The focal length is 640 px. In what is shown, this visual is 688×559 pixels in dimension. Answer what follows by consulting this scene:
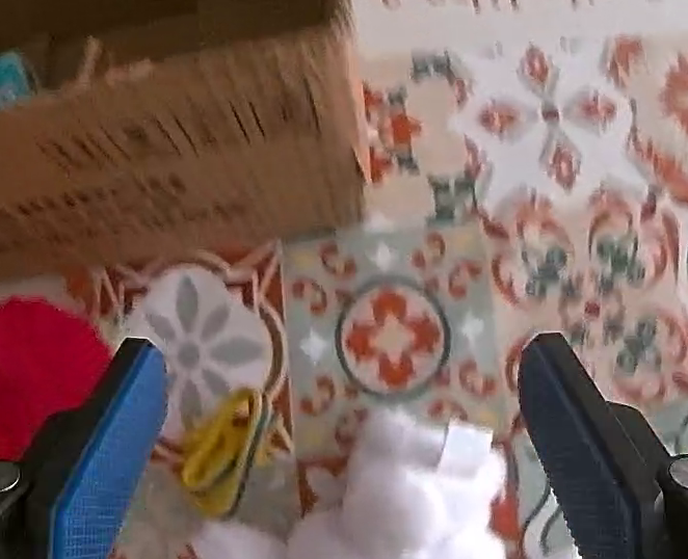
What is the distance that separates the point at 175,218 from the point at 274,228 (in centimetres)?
4.8

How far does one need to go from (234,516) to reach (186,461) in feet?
0.115

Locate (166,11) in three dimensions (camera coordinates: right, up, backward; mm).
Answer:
(-97, 143, -316)

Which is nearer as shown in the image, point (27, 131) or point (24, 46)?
point (27, 131)

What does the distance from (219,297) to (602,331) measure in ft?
0.572

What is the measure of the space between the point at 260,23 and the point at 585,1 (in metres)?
0.181

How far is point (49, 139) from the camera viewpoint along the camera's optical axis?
165mm

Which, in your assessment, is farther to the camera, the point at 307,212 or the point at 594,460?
the point at 307,212

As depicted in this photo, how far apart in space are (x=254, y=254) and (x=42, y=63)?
0.538 feet

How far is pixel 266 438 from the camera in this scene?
0.274m

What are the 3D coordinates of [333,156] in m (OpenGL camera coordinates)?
(-0.004, 0.040, -0.208)

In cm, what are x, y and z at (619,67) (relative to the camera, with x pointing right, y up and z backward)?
(14.7, 10.8, -30.3)

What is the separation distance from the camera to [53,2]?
290 mm

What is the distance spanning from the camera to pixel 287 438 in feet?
0.898

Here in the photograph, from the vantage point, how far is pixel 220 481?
25.0cm

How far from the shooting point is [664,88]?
29.8cm

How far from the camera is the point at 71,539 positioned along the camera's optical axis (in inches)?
2.98

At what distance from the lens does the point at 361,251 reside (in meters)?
0.291

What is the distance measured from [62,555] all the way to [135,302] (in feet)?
0.754

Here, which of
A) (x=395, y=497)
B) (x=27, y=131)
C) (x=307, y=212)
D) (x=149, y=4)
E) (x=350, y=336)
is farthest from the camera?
(x=149, y=4)

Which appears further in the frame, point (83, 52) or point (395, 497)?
point (83, 52)

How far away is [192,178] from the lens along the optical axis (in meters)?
0.206

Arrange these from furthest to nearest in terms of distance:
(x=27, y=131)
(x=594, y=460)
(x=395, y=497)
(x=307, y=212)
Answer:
(x=307, y=212)
(x=395, y=497)
(x=27, y=131)
(x=594, y=460)
